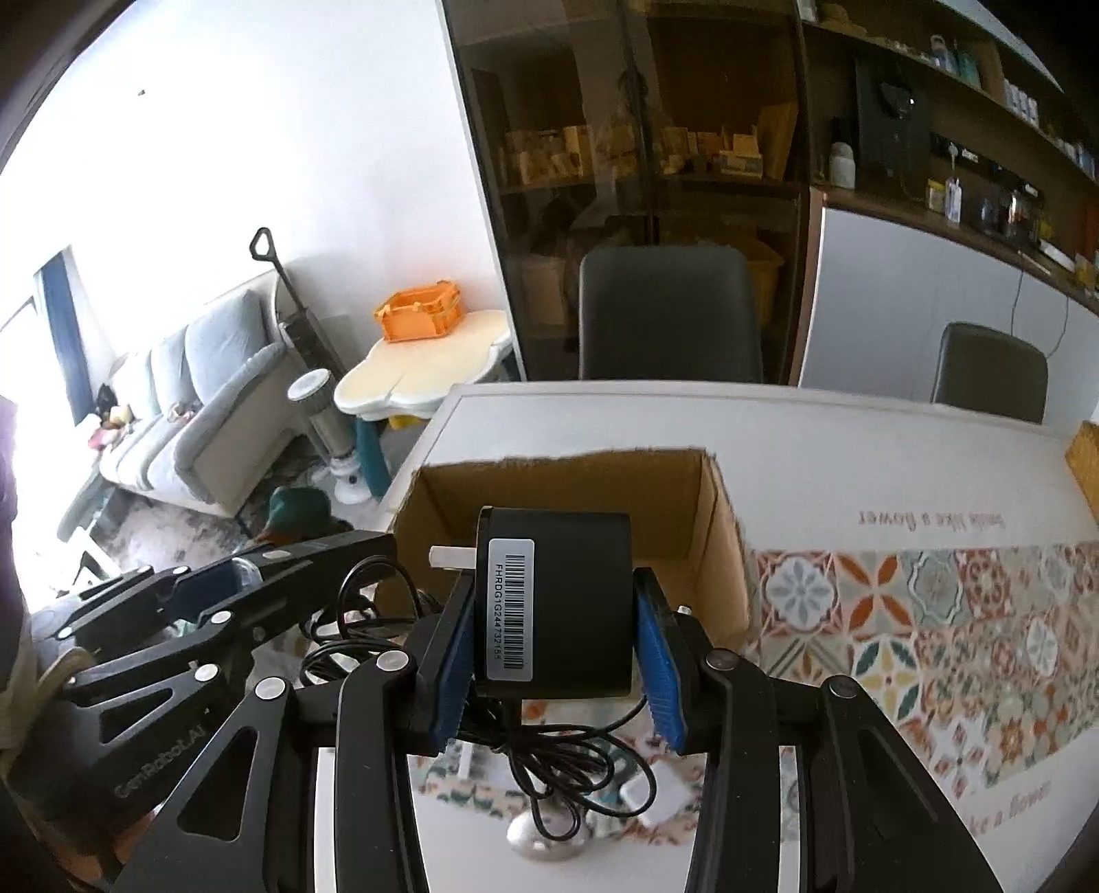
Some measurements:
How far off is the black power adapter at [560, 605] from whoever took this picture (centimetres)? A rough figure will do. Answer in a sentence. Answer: The image puts the black power adapter at [560, 605] at a depth of 10 cm.
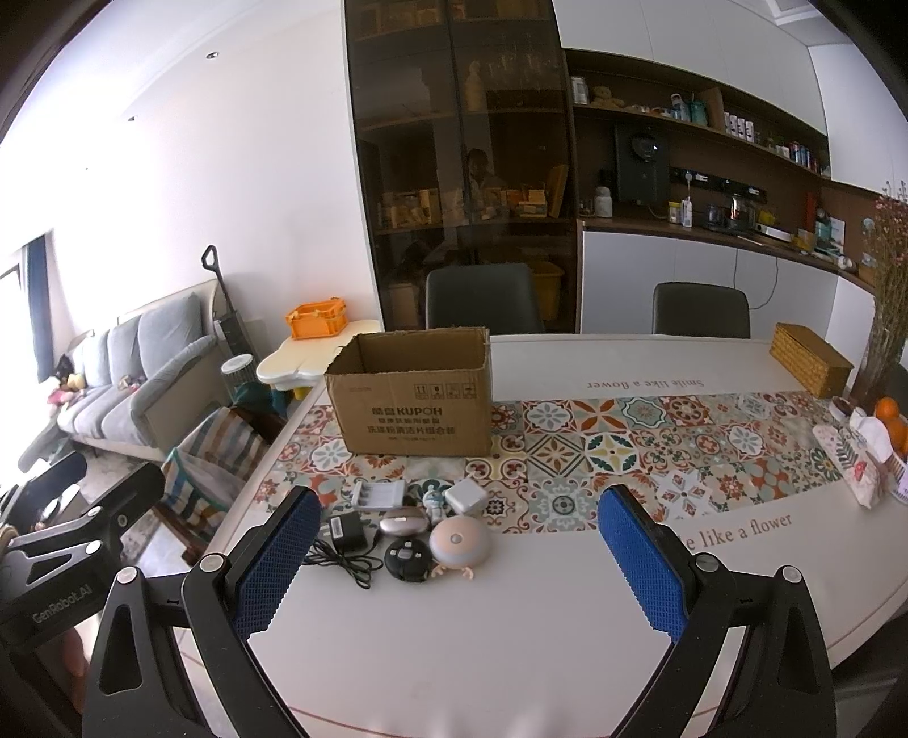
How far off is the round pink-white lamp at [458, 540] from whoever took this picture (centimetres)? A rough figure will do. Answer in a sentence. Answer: The image puts the round pink-white lamp at [458, 540] at a depth of 37 cm.
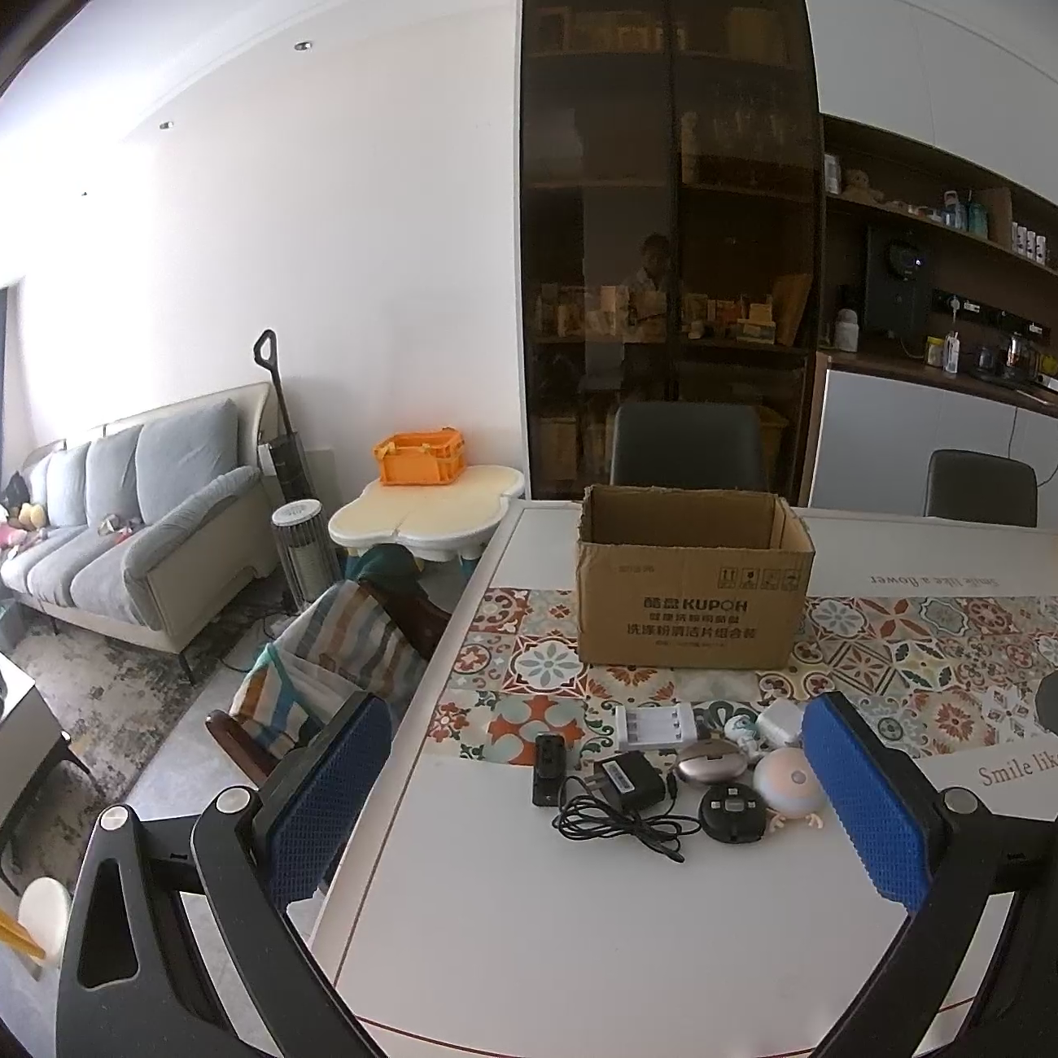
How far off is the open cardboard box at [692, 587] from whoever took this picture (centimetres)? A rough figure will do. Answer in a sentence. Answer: The image puts the open cardboard box at [692, 587] at a depth of 48 cm.
